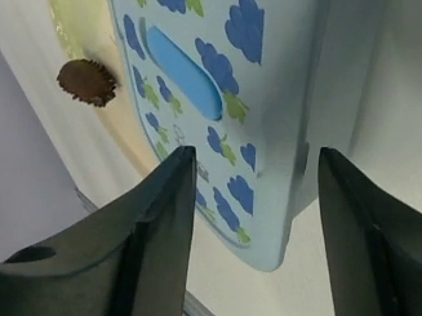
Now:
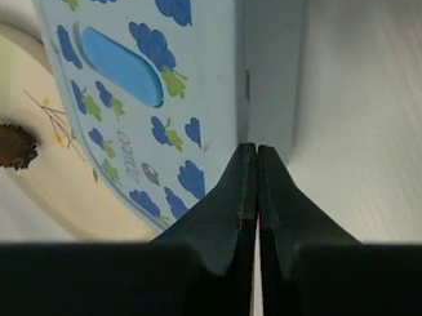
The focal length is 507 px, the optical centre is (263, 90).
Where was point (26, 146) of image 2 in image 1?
[105, 87]
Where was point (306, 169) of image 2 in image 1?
hidden
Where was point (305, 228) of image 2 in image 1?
on the gripper
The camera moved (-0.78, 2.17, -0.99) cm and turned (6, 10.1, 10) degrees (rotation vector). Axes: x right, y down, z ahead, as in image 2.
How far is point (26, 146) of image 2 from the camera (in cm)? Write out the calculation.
Same point in image 1: (105, 87)
Lens distortion: small
Corrected for the turn = (105, 87) rotated by (-6, -10.1, -10) degrees = (6, 180)
Shift in y = 180 - 146 = 34 px
Pixels from centre = 180 - 90 = 90 px
Depth = (focal length × move down - pixels from centre × move ahead) / shift = (507 × 2.17 - 90 × (-0.99)) / 34 = (1100.19 - (-89.1)) / 34 = 1189.29 / 34 = 35.0 cm
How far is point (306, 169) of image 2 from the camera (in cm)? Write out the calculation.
Same point in image 1: hidden, so can't triangulate
Depth by eye ≈ 22.5 cm
